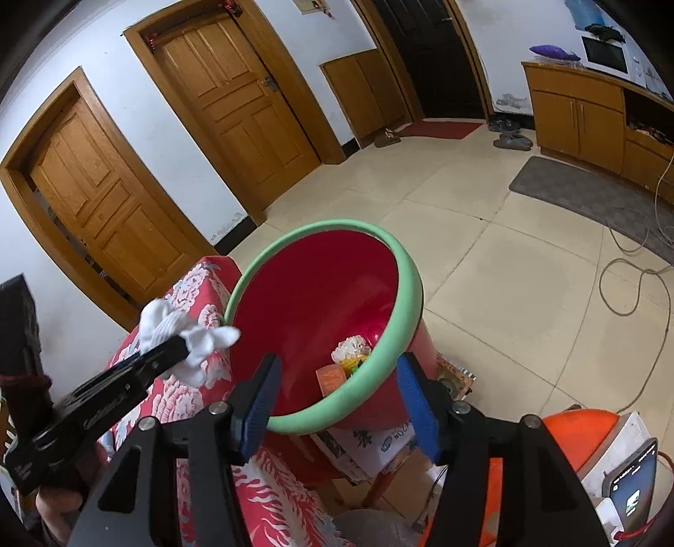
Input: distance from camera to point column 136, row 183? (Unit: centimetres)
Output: about 133.0 cm
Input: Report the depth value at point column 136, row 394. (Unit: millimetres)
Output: about 99 mm
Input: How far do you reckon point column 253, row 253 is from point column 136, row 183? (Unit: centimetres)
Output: about 109.8 cm
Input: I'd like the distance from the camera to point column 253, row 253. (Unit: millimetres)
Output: about 1639 mm
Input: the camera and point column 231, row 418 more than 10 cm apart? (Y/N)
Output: N
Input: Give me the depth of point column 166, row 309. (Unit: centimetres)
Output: about 17.8 cm
